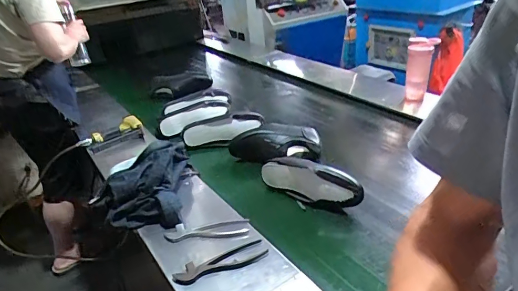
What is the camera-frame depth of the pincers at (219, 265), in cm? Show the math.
Edges: (172, 280), (267, 248)
True size parallel to the image plane ≈ 20.8 cm
Apparent size = √((267 − 172)² + (280 − 248)²) = 100 px
Focal length ≈ 390 px
Depth = focal length × true size ÷ apparent size = 390 × 20.8 ÷ 100 = 81.1 cm
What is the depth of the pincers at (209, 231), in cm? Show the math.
Edges: (163, 236), (248, 228)
True size parallel to the image plane ≈ 19.8 cm
Apparent size = √((248 − 163)² + (236 − 228)²) = 85 px
Depth = focal length × true size ÷ apparent size = 390 × 19.8 ÷ 85 = 90.8 cm
